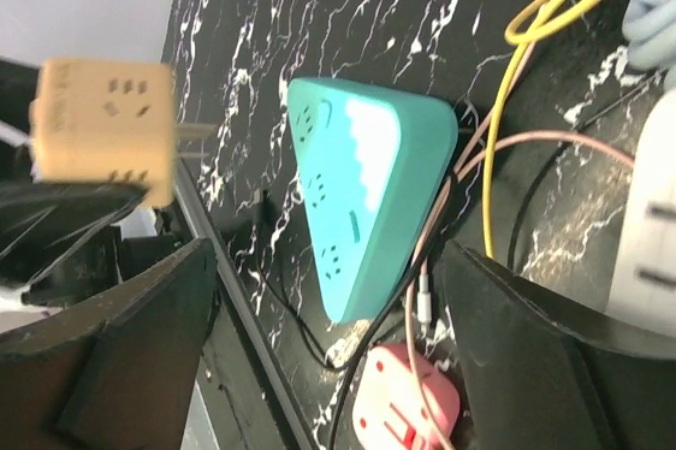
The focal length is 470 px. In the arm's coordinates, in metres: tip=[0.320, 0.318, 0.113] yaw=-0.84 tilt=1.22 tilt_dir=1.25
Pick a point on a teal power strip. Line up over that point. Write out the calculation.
Teal power strip: pixel (373, 144)
Spot straight below the gripper: (512, 239)
Offset right in the picture ≈ -0.036 m
Offset up in the picture ≈ 0.042 m
Picture right, in the arm's axes = (cos(yaw), sin(yaw)) = (cos(-0.84), sin(-0.84)) = (0.667, -0.745)
Picture up, in the arm's axes = (-sin(yaw), cos(yaw)) = (0.745, 0.667)
Move = offset right * picture right + offset up * picture up = -0.036 * (0.667, -0.745) + 0.042 * (0.745, 0.667) = (0.007, 0.055) m
New position = tip + move = (0.320, 0.318) + (0.007, 0.055) = (0.327, 0.373) m
Distance to move = sqrt(0.007^2 + 0.055^2) = 0.055 m
Lined up before moving (within 0.02 m)? 0.055 >= 0.02, so no
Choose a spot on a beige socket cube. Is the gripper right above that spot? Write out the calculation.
Beige socket cube: pixel (101, 113)
Spot straight below the gripper: (512, 239)
Offset right in the picture ≈ -0.099 m
Offset up in the picture ≈ 0.055 m
Picture right, in the arm's axes = (cos(yaw), sin(yaw)) = (cos(-0.84), sin(-0.84)) = (0.667, -0.745)
Picture up, in the arm's axes = (-sin(yaw), cos(yaw)) = (0.745, 0.667)
Move = offset right * picture right + offset up * picture up = -0.099 * (0.667, -0.745) + 0.055 * (0.745, 0.667) = (-0.025, 0.110) m
New position = tip + move = (0.320, 0.318) + (-0.025, 0.110) = (0.295, 0.428) m
Distance to move = sqrt((-0.025)^2 + 0.110^2) = 0.113 m
Lined up (within 0.02 m)? 0.113 >= 0.02, so no
